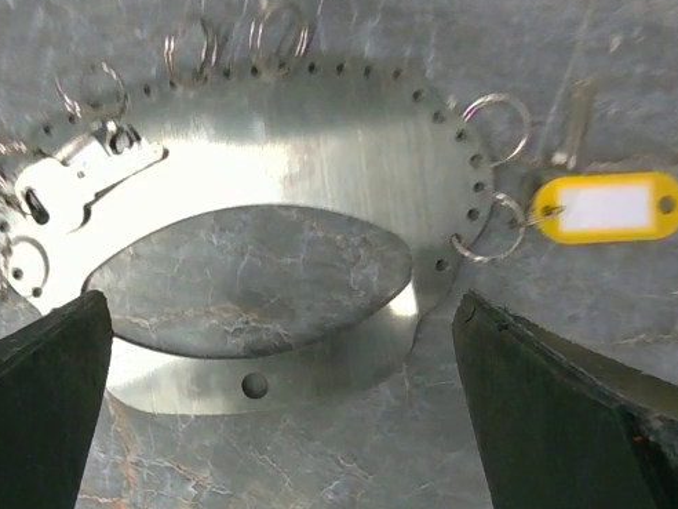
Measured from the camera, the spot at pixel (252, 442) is 0.206 m away.
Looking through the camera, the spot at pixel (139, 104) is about 0.201 m away.
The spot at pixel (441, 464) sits 0.206 m from the camera.
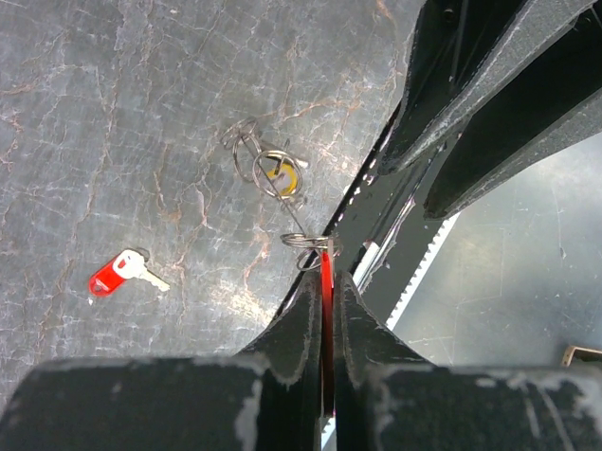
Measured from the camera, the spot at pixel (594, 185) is 0.516 m away.
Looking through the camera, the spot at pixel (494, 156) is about 0.144 m away.
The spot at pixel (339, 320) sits 0.095 m from the camera.
